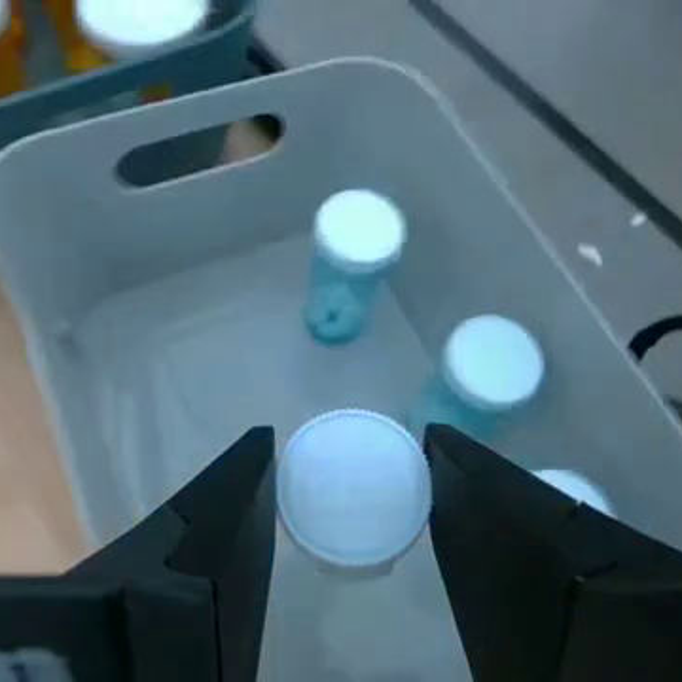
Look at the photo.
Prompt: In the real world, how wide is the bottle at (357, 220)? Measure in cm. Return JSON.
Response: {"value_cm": 2.3}

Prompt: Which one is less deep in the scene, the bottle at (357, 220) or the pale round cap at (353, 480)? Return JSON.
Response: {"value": "pale round cap"}

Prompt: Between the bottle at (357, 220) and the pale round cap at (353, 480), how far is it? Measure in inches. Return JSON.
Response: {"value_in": 4.0}

